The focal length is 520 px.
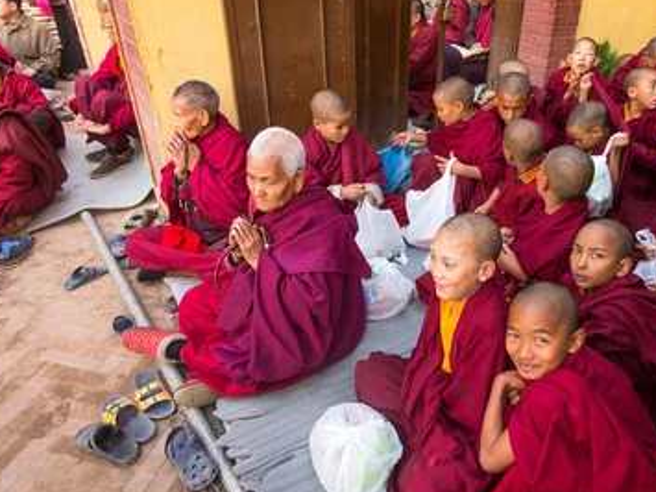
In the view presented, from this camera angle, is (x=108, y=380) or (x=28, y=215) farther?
(x=28, y=215)

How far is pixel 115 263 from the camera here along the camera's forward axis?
4515 mm

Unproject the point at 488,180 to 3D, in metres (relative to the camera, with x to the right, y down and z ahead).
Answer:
(1.36, -0.55, 4.24)

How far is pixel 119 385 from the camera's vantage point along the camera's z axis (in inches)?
137

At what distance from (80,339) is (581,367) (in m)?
3.34

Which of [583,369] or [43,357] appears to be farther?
[43,357]

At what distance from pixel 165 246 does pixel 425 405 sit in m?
2.54

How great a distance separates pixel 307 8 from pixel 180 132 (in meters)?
1.53

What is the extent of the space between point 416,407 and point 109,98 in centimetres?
518

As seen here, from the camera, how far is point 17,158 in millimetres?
5089

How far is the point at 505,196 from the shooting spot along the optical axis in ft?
12.1

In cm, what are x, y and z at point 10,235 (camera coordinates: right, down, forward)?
(-278, -8, 518)

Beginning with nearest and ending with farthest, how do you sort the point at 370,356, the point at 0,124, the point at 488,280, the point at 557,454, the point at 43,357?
the point at 557,454, the point at 488,280, the point at 370,356, the point at 43,357, the point at 0,124

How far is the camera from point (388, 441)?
8.02ft

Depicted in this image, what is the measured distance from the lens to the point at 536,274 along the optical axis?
323 centimetres

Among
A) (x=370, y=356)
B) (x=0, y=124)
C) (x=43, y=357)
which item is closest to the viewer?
(x=370, y=356)

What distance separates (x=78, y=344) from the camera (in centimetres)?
386

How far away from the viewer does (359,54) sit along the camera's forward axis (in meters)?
4.94

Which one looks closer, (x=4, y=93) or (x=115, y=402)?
(x=115, y=402)

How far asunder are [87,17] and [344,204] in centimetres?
620

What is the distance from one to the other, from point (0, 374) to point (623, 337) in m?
3.71

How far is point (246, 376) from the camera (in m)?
2.95

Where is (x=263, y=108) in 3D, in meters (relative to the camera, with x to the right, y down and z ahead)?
(-0.52, -1.17, 4.62)
